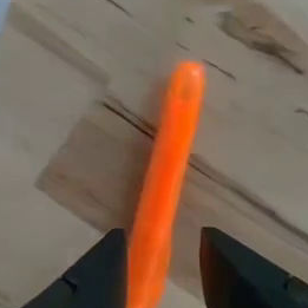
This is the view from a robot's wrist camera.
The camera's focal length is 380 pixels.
- pixel (92, 31) ↔ the orange marker seen at (162, 195) distance: 5.4 cm
- pixel (302, 161) ↔ pixel (239, 202) distance: 2.4 cm
- pixel (125, 98) ↔ pixel (291, 239) distance: 7.5 cm
- pixel (157, 209) ↔ pixel (60, 7) distance: 6.7 cm
- the orange marker seen at (162, 195) camera range: 12.0 cm
- measured depth of pixel (239, 202): 13.0 cm
- pixel (302, 161) depth from viewpoint: 12.8 cm
